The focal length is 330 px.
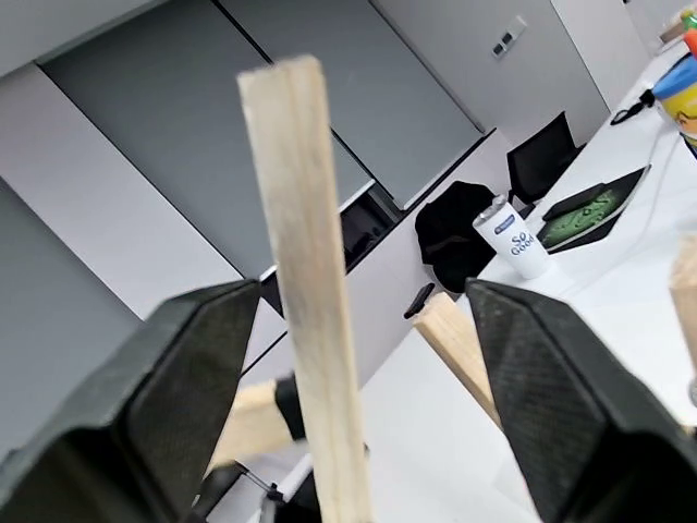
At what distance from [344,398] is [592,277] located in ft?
2.061

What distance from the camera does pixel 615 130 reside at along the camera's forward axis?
43.33 inches

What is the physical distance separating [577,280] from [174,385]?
693mm

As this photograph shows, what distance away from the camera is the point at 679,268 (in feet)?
0.431

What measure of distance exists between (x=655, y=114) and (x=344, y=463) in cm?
132.4

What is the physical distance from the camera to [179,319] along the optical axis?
0.224 feet

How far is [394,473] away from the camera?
533 mm

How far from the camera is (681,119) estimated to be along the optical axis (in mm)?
394

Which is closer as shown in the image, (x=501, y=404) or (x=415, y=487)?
(x=501, y=404)

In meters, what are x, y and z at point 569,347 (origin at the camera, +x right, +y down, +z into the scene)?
(0.037, 0.012, 0.057)

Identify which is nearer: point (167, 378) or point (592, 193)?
point (167, 378)

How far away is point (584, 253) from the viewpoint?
0.655 m

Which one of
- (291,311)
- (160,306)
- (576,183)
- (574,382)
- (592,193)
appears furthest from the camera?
(576,183)

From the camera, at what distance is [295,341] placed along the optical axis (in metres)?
0.101

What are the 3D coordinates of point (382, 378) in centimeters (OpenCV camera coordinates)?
(7.4, 27.1, 87.4)

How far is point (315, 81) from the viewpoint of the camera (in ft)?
0.256

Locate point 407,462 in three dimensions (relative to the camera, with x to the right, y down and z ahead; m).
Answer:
(0.085, 0.299, 0.533)

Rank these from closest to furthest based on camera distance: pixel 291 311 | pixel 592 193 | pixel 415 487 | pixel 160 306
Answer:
pixel 160 306, pixel 291 311, pixel 415 487, pixel 592 193

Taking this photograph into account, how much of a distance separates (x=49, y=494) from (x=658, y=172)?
97.4 cm

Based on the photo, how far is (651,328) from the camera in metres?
0.402

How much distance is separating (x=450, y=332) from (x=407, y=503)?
0.336m

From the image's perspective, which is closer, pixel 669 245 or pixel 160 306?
pixel 160 306

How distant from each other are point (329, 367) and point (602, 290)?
0.586 metres
